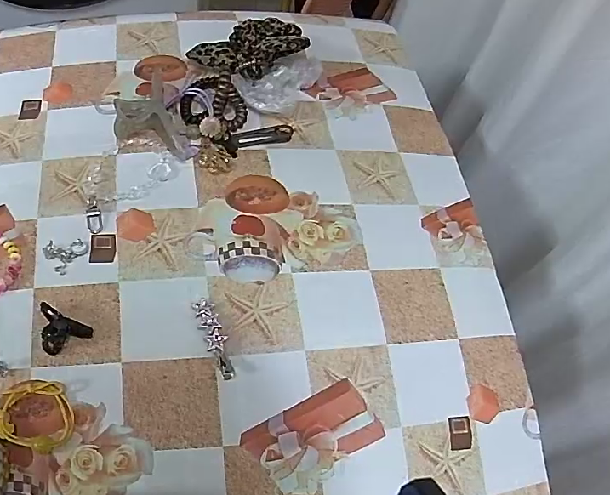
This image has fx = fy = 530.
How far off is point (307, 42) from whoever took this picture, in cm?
49.4 centimeters.

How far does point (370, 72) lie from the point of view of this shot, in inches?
21.9 inches.

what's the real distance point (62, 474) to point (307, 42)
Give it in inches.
17.2 inches.

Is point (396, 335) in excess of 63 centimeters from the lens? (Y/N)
N.

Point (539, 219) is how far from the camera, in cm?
63.4 centimeters.

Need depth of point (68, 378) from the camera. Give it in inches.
12.9 inches.

